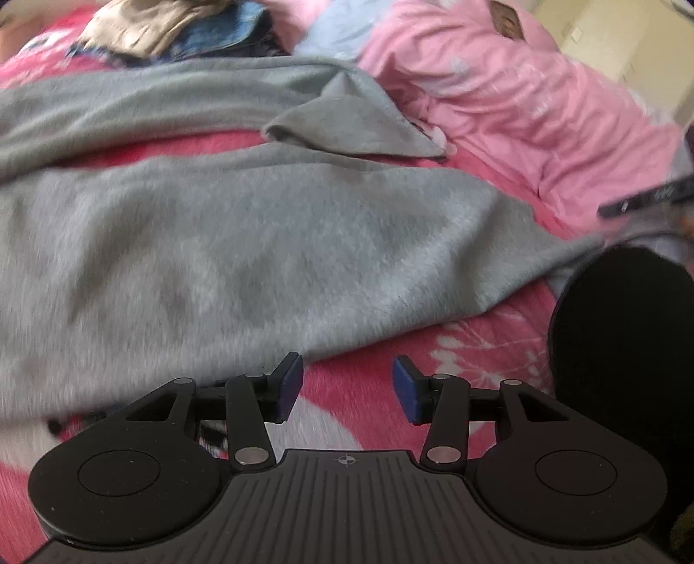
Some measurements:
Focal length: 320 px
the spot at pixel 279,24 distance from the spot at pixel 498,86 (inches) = 15.1
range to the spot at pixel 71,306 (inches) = 5.4
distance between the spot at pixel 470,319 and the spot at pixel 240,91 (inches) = 13.2
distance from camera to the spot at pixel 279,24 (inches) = 16.7
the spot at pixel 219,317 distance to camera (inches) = 6.7
